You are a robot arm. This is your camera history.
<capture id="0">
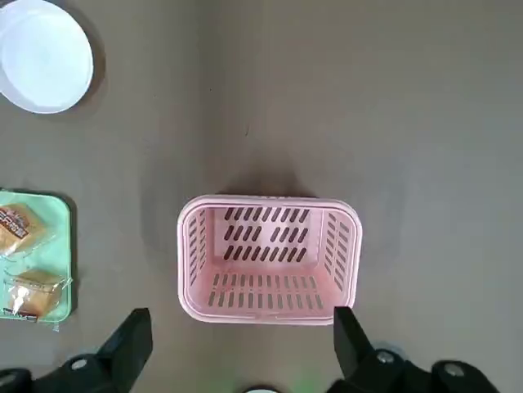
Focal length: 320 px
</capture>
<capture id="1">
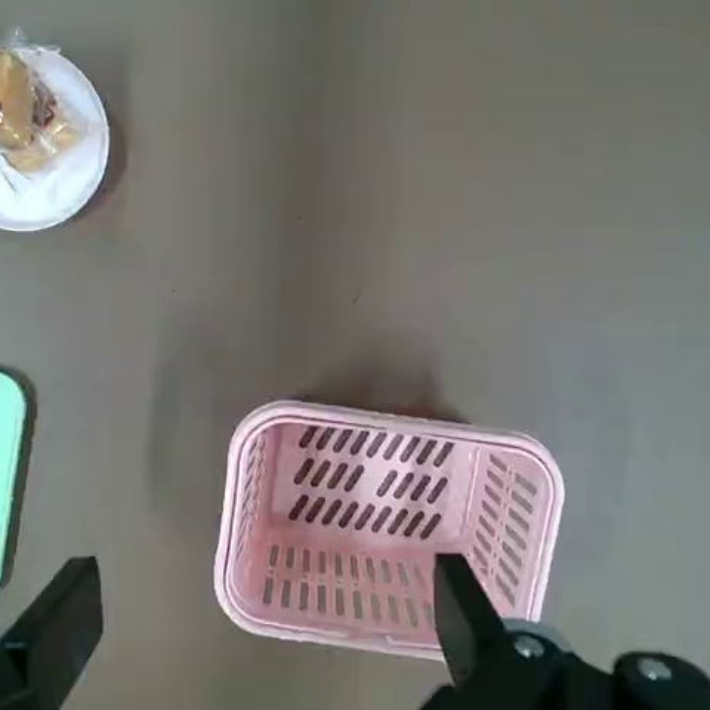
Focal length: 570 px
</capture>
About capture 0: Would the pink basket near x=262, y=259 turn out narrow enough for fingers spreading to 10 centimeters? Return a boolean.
False
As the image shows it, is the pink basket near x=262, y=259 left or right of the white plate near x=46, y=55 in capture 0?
right
